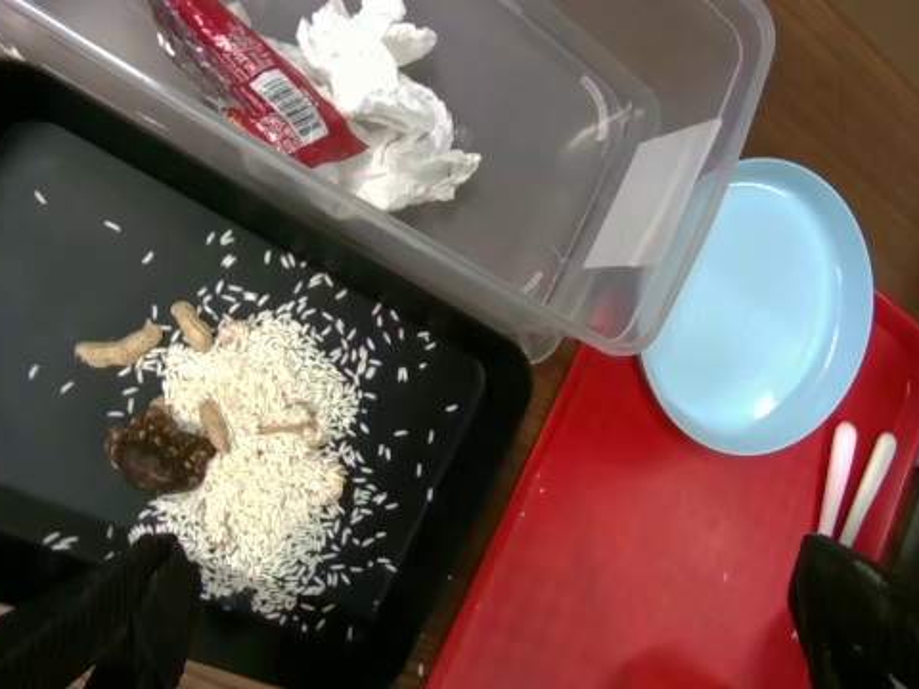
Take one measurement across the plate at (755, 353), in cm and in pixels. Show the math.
True span ≈ 19.4 cm
Edges: (708, 445), (835, 194)
Span in the image = √((835 - 708)² + (445 - 194)²) = 281 px
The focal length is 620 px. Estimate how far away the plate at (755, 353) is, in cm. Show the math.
Distance = focal length × true span / span in the image = 620 × 19.4 / 281 = 42.8 cm
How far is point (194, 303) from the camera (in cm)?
28.8
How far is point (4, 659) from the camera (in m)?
0.060
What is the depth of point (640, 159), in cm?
35.0
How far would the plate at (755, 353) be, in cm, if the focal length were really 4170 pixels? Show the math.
Distance = focal length × true span / span in the image = 4170 × 19.4 / 281 = 287.9 cm
